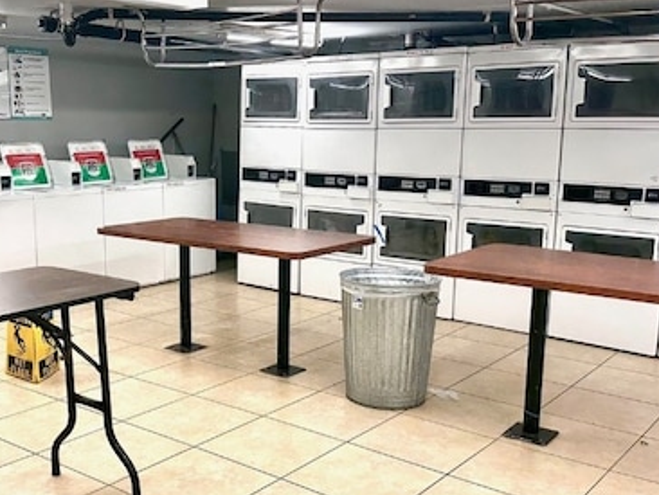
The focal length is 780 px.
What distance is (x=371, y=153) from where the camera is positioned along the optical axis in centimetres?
676

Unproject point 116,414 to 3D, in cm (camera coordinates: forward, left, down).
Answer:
(418, 117, 92)

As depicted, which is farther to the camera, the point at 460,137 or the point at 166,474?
the point at 460,137

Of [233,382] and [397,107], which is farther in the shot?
[397,107]

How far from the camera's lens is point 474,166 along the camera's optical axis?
20.5 feet

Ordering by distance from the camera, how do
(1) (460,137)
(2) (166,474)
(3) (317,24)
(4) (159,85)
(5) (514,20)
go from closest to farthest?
(2) (166,474) < (5) (514,20) < (3) (317,24) < (1) (460,137) < (4) (159,85)

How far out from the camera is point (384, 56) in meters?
6.59

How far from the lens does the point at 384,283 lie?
15.4 ft

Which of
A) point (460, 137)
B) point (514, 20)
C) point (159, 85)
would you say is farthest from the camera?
point (159, 85)

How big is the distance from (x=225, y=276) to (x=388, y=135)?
2483mm

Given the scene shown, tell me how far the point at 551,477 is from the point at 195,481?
1629mm

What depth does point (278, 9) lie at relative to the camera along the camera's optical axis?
5.89m

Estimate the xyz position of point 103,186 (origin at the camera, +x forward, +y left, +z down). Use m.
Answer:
(7.03, 2.07, -0.56)

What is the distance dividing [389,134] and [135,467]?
397 cm

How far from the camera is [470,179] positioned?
6.29 metres

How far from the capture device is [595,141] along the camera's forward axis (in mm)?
5728

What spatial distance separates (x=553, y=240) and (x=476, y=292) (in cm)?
75

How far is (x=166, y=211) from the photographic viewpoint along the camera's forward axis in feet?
24.7

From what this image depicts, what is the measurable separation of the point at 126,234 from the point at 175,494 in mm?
2401

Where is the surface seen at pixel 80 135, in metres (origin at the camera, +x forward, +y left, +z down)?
(7.69, 2.50, -1.12)

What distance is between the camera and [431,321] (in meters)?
4.45

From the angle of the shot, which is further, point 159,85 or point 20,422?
point 159,85

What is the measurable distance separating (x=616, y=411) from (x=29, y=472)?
3214 mm
